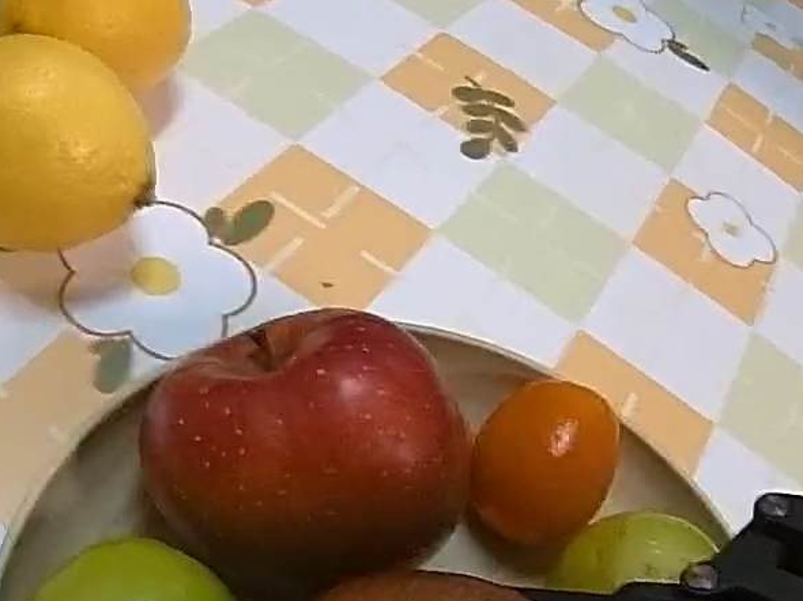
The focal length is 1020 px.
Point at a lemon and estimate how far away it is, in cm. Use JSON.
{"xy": [33, 148], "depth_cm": 23.5}
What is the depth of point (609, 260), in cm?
35.0
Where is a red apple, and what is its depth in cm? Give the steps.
Location: (305, 449)
Edge pixels: (150, 496), (456, 409)
Size in the image = √((456 - 150)² + (496 - 409)²) = 318 px
Real size ≈ 6.2 cm
Depth = focal length × real size / size in the image = 1020 × 6.2 / 318 = 19.9 cm
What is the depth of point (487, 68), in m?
0.393
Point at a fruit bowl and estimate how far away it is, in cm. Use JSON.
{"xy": [86, 505], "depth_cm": 21.2}
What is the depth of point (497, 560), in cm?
25.8
